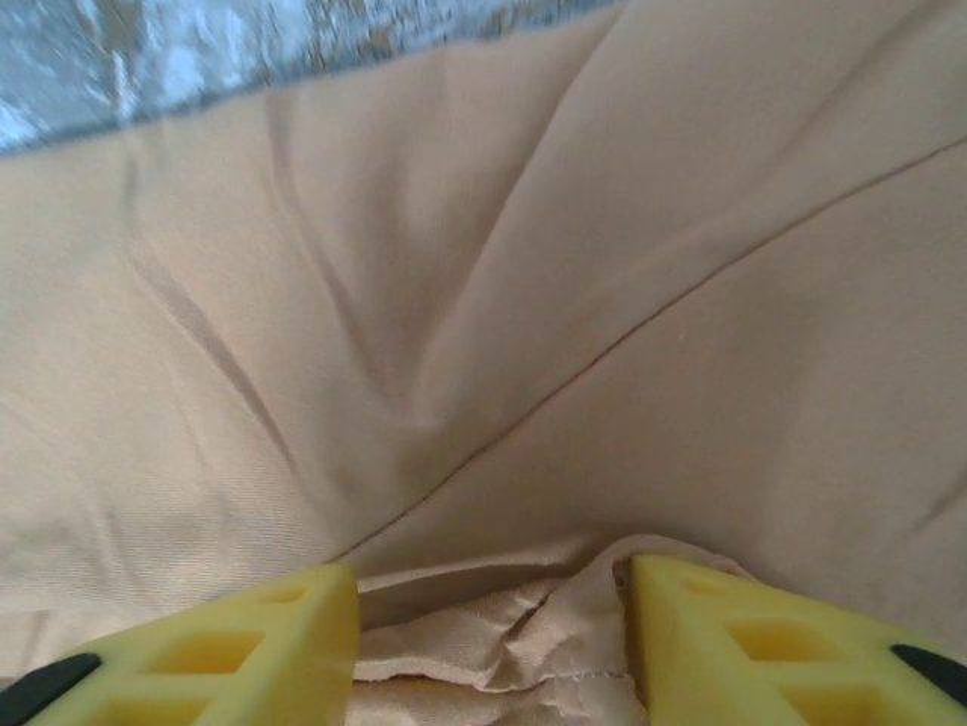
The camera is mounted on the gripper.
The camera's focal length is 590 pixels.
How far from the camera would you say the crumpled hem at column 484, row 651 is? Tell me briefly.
Looks like 4.0 inches.

